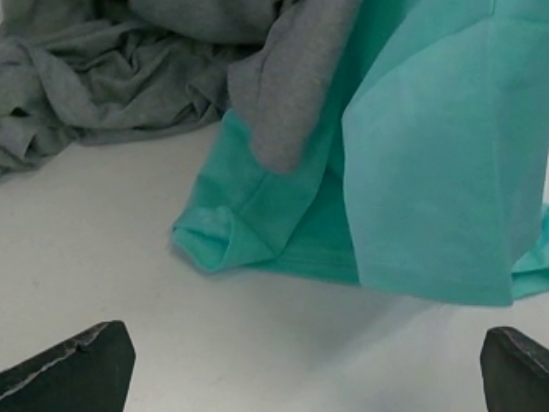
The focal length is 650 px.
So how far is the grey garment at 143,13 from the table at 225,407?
34.1 cm
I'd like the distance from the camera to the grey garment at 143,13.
58.0 cm
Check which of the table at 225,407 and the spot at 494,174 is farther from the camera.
the table at 225,407
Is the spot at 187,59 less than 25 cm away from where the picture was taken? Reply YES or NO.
NO
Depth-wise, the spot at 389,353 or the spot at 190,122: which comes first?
the spot at 389,353
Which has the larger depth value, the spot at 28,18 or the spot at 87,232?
the spot at 28,18
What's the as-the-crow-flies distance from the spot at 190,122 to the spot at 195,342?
20.9 cm
